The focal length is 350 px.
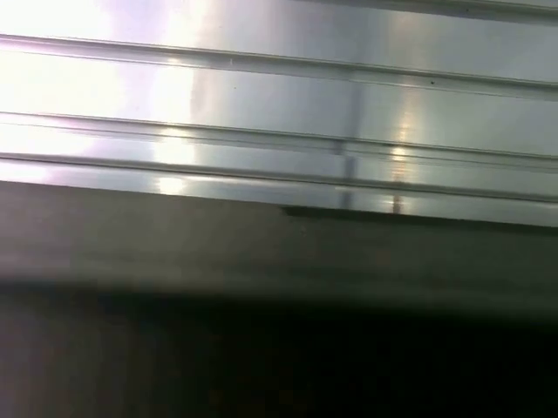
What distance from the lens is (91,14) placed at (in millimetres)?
173

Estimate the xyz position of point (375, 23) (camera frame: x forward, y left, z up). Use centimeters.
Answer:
(17.7, -5.0, 9.9)

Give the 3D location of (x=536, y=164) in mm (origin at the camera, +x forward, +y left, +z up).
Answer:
(191, -145, 28)

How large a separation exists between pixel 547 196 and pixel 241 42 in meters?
0.190

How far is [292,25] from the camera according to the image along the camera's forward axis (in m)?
0.178

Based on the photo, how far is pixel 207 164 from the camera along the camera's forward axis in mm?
189

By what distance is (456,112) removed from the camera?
186mm

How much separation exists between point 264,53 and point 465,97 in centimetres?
11.0

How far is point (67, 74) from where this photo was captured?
0.179 m

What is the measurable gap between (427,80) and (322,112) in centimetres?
5.9

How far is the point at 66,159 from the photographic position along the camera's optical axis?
7.35 inches

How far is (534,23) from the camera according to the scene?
0.581 ft

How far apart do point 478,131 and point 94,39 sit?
209 millimetres

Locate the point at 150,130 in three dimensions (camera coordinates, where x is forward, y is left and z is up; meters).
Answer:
(0.188, 0.070, 0.046)

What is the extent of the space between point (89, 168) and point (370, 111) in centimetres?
15.6

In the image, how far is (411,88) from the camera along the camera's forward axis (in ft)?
0.603

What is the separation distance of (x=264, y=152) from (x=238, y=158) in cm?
1.5

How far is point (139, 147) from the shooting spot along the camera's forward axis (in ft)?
0.615
